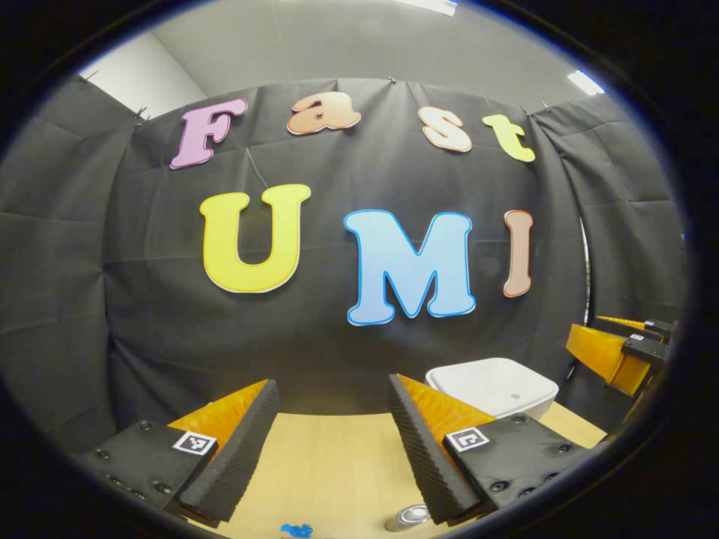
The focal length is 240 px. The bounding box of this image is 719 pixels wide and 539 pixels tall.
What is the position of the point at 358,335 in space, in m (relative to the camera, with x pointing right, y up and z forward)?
(0.000, -0.207, 0.646)

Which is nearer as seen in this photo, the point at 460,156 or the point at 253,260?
the point at 253,260

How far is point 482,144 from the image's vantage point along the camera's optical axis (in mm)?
759

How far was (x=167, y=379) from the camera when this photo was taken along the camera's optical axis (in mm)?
537

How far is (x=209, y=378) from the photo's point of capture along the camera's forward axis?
1.858 feet

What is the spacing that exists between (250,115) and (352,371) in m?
1.08

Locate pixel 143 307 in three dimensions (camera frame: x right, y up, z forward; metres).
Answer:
(-0.711, -0.140, 0.544)

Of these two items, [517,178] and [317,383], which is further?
[517,178]

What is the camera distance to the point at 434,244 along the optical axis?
2.272 feet

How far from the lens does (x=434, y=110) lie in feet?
2.32

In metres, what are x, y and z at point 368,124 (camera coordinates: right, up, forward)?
(0.052, 0.592, 0.718)

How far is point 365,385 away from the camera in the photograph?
2.089 feet

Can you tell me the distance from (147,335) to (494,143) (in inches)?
62.53

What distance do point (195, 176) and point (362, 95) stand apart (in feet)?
2.45

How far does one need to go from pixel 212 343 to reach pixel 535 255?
118.2 centimetres

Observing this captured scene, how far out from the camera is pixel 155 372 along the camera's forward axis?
0.53m

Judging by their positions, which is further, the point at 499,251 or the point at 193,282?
the point at 499,251

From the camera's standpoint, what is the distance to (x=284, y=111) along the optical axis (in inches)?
27.07

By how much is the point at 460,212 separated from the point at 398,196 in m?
0.22

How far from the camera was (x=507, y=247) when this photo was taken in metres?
0.74

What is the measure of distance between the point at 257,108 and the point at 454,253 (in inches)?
37.32
